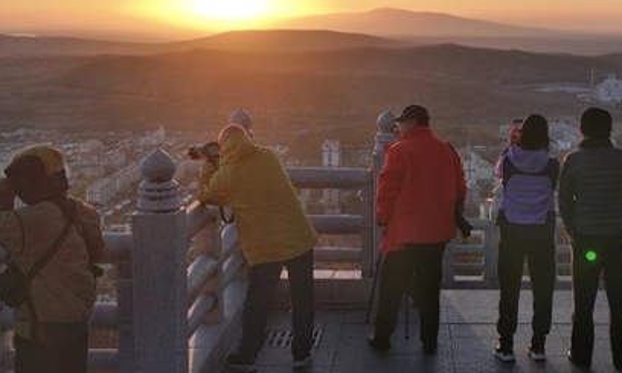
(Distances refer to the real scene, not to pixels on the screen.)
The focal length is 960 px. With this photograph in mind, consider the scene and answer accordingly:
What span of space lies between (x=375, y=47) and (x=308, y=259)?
62.1 m

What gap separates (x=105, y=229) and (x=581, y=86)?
1758 inches

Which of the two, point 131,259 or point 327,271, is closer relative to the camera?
point 131,259

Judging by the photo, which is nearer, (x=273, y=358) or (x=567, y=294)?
(x=273, y=358)

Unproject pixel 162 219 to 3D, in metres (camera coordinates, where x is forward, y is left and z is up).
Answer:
(6.42, 0.97, -0.22)

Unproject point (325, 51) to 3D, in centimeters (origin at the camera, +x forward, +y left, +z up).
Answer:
(6589, -101, 935)

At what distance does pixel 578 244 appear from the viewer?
747cm

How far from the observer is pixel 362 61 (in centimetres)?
6025

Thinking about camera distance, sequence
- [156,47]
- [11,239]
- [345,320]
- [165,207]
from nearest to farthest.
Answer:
[11,239], [165,207], [345,320], [156,47]

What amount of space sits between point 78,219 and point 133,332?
4.28ft

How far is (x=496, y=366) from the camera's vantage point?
775 centimetres

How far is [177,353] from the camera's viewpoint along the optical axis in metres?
6.57

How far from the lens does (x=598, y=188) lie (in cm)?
730

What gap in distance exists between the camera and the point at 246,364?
25.4ft

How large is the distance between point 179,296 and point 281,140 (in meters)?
15.5

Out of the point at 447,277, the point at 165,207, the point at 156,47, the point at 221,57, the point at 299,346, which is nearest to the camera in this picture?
the point at 165,207

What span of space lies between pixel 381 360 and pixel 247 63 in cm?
4511

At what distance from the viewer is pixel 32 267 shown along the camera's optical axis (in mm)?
5482

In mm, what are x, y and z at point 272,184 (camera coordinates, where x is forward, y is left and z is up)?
(7425, 296, 13)

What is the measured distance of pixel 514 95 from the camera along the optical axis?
1717 inches

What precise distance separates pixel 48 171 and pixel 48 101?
97.0 feet

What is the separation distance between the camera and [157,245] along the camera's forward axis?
6457mm
